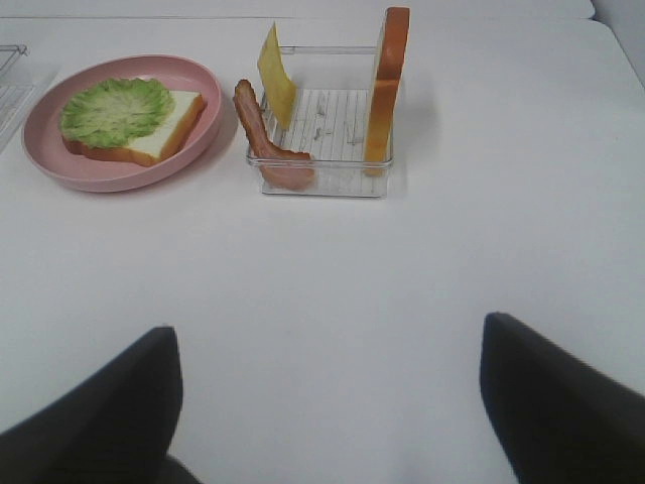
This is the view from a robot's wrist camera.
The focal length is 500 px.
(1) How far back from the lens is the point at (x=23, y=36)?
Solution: The camera is 69.5 centimetres from the point at (x=23, y=36).
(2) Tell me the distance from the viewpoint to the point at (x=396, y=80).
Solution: The camera is 41.7 centimetres from the point at (x=396, y=80).
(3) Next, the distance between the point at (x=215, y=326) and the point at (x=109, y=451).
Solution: Somewhere around 31.9 centimetres.
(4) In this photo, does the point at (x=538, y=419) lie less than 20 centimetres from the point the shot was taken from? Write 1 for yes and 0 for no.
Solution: 1
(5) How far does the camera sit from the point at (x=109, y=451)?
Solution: About 8.3 centimetres from the camera.
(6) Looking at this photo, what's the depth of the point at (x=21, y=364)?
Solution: Roughly 38.1 centimetres.
